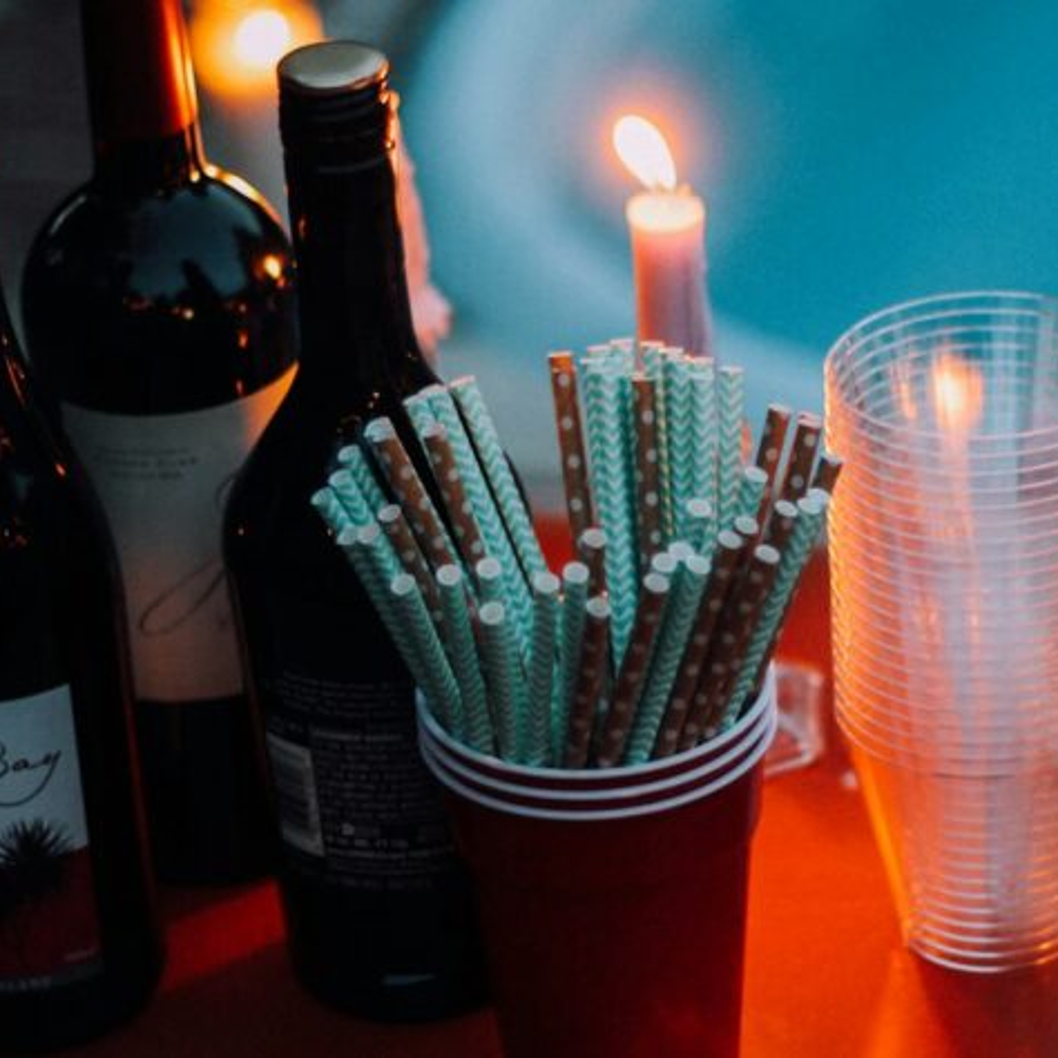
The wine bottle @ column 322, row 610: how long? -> 0.30 m
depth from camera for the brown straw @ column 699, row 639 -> 1.17 m
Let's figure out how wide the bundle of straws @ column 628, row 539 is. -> 0.13 m
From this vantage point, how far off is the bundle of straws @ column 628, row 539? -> 1.22 m
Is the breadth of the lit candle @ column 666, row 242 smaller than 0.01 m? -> No
